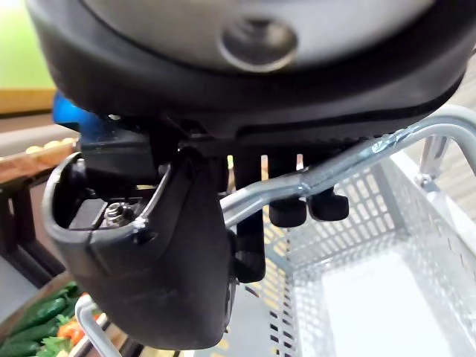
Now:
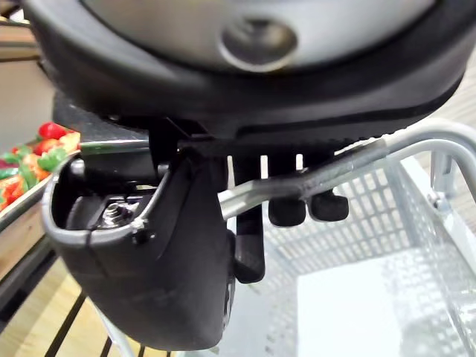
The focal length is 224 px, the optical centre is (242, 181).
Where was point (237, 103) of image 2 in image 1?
on the gripper
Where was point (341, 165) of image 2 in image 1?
moved
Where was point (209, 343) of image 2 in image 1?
on the gripper
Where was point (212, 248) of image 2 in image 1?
on the gripper
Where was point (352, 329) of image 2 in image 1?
out of view
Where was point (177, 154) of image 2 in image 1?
on the gripper
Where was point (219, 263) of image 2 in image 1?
on the gripper
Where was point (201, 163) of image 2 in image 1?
on the gripper
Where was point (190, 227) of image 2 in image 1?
on the gripper
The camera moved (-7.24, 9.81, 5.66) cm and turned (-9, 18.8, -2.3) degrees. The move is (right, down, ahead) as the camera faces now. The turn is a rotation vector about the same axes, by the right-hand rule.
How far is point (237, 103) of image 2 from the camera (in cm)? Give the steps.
Same point in image 1: it moves with the camera, so can't triangulate
Depth by eye: about 4.8 cm
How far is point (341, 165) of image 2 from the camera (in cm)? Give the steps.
Same point in image 1: it moved, so can't triangulate
Depth by eye: about 10.3 cm
